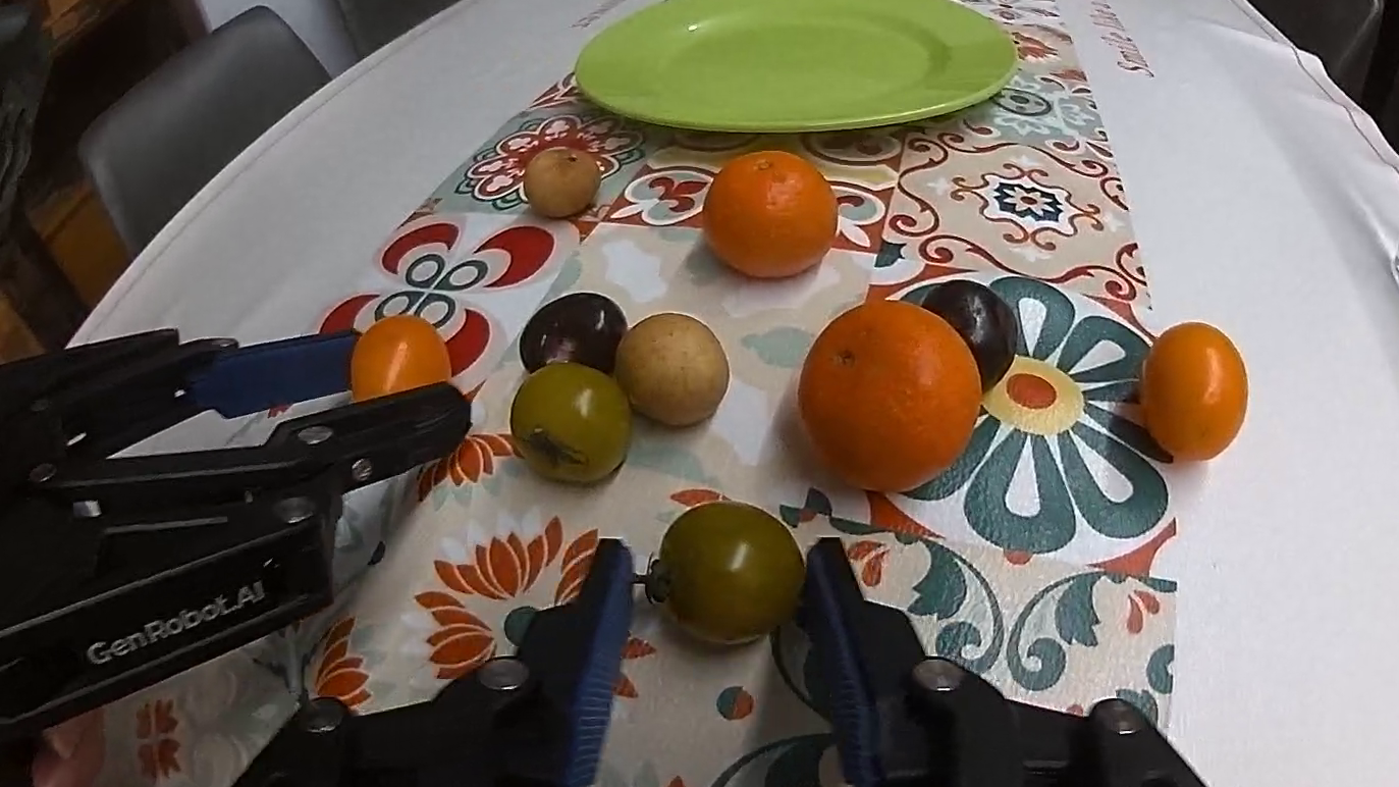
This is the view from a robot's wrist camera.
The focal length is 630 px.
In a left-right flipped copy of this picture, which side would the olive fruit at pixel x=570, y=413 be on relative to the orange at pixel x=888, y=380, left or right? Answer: right
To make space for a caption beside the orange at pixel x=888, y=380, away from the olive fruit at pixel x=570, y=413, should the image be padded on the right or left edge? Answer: right
